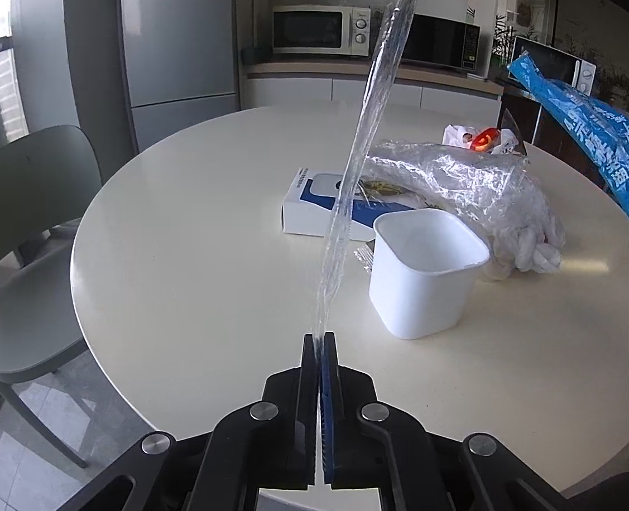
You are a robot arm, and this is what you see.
Q: What's the depth to the spot at pixel <219, 358>?
A) 19.2 cm B) 80.3 cm C) 164.2 cm D) 39.3 cm
A: A
Q: What's the distance from my viewpoint to the spot at pixel <101, 149>?
A) 234.5 cm B) 132.6 cm C) 733.3 cm D) 414.6 cm
A: B
Q: At what distance from the camera does the spot at pixel <305, 280> appear?
A) 16.8 cm B) 24.8 cm C) 36.7 cm D) 11.4 cm
A: B
Q: Need depth of the spot at pixel <574, 379> from the camera.
A) 1.7 cm B) 17.0 cm C) 3.7 cm D) 7.9 cm
A: B
